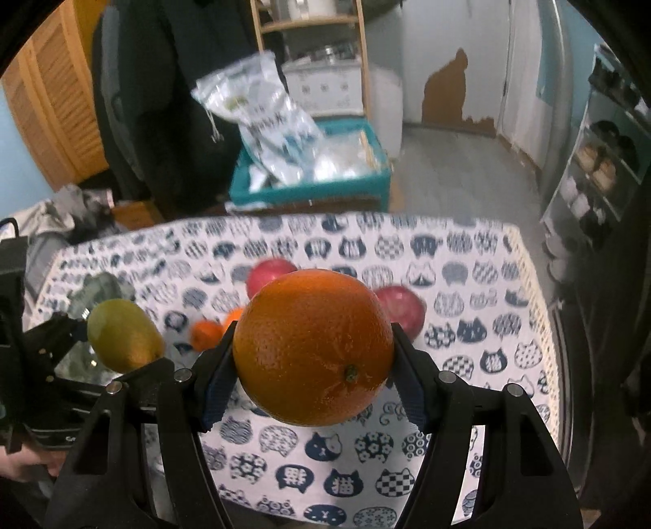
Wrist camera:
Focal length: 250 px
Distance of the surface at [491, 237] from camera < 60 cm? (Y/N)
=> Y
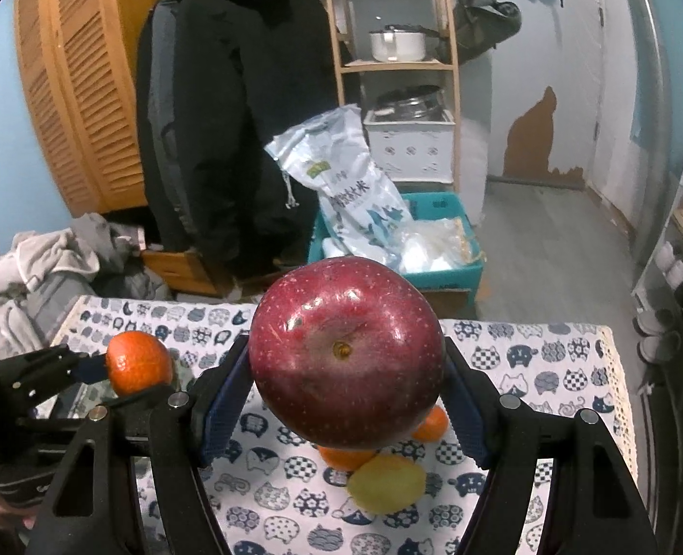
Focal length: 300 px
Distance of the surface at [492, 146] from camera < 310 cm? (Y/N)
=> Y
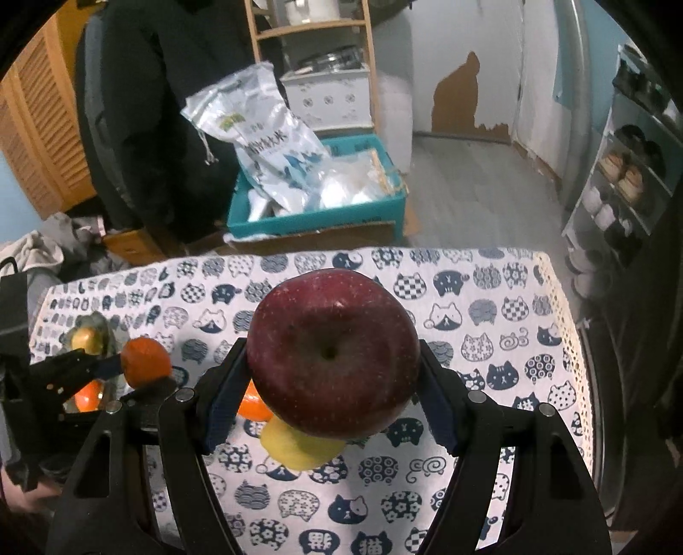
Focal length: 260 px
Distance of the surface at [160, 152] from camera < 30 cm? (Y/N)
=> N
